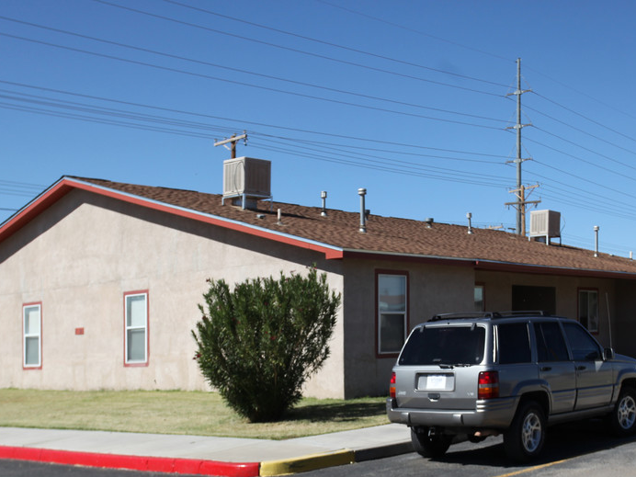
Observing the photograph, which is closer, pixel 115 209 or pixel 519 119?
pixel 115 209

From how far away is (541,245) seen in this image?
30398mm

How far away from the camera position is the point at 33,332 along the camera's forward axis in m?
26.5

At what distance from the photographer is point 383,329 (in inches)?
747

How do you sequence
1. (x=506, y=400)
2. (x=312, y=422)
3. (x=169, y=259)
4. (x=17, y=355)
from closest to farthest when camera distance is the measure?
(x=506, y=400) < (x=312, y=422) < (x=169, y=259) < (x=17, y=355)

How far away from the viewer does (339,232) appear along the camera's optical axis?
20400mm

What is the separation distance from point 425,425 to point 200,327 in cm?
524

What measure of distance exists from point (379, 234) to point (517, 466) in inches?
447

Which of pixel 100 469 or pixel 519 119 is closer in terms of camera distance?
pixel 100 469

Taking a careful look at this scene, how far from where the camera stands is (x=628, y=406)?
41.9 ft

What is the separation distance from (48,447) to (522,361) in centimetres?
683

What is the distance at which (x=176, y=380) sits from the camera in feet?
70.7

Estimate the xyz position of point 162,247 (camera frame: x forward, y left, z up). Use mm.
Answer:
(22239, 3994, -238)

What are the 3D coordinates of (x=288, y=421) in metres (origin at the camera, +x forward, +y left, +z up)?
(14.84, 0.51, -3.14)

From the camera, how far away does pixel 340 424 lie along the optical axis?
14102mm

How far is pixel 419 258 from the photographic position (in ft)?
62.6

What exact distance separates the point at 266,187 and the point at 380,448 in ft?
41.2

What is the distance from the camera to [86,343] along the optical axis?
79.7 ft

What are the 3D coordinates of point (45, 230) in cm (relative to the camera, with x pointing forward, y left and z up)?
(2627, 825, 25)

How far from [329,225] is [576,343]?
33.9 ft

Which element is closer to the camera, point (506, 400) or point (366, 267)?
point (506, 400)

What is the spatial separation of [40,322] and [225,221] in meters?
9.45

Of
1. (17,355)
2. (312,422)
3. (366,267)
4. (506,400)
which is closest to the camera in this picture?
(506,400)
